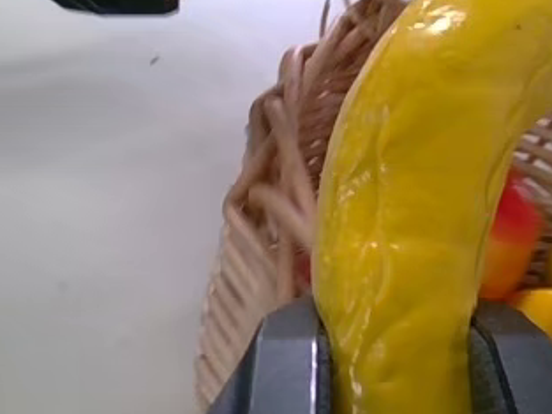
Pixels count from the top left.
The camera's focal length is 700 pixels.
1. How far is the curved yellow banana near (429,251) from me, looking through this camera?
3.2 inches
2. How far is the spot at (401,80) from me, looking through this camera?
3.5 inches
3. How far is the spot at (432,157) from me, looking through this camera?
3.4 inches
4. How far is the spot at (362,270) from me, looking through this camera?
3.3 inches
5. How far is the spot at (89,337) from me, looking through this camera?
9.2 inches
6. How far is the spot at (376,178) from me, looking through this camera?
3.4 inches
